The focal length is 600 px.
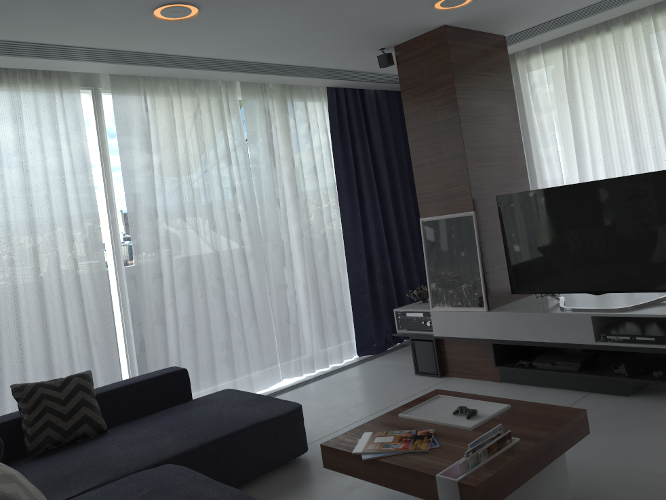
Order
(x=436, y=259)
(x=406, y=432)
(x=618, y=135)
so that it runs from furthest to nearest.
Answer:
1. (x=618, y=135)
2. (x=436, y=259)
3. (x=406, y=432)

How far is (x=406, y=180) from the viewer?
6.25 metres

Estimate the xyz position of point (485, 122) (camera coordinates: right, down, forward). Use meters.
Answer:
(1.14, -0.95, 4.39)

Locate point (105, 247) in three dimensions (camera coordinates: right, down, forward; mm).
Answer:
(-1635, -17, 4335)

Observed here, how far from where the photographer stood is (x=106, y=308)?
13.8ft

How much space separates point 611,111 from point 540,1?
4.65 feet

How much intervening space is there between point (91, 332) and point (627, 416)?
11.0 feet

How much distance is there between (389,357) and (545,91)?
276 cm

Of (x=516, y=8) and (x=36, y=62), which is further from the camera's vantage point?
(x=516, y=8)

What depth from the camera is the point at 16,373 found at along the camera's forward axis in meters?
3.84

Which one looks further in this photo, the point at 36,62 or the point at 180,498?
the point at 36,62

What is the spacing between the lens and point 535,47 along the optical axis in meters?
5.23

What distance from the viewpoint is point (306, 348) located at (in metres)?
5.29

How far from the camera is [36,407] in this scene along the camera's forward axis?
10.5 feet

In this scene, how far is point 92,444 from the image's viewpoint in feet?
10.3

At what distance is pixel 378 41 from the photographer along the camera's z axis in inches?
170

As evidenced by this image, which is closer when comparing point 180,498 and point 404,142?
point 180,498

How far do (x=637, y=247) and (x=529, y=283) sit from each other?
0.78 meters

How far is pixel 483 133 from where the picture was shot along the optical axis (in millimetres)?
4350

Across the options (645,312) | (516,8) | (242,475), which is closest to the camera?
(242,475)

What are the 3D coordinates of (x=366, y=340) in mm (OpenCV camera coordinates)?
(317, 850, 5745)

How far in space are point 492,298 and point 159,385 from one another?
2.30 metres

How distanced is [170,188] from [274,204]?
3.05ft
